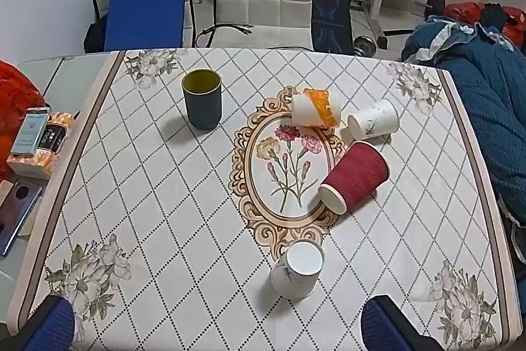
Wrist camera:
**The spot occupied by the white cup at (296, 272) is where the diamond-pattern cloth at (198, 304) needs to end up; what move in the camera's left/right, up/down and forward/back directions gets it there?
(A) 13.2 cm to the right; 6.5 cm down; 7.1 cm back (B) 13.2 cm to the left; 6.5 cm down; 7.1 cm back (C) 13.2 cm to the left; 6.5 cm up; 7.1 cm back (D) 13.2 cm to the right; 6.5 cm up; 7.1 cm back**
D

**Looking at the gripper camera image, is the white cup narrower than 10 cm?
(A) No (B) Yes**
B

